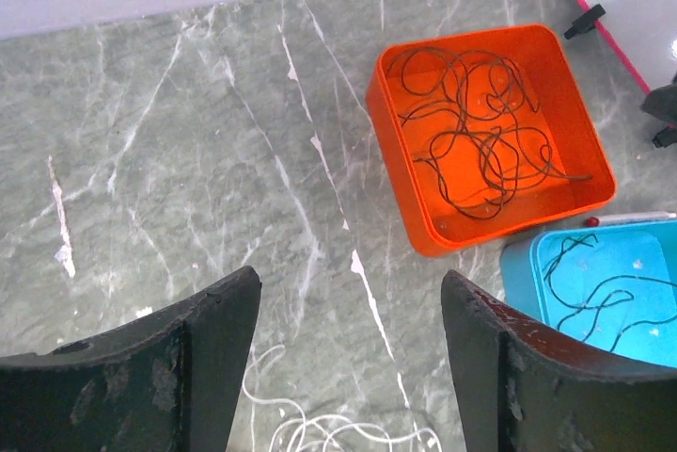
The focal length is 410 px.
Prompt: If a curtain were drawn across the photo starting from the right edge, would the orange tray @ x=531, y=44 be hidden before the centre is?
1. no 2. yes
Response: 2

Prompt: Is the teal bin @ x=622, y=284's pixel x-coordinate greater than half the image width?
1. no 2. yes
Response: 2

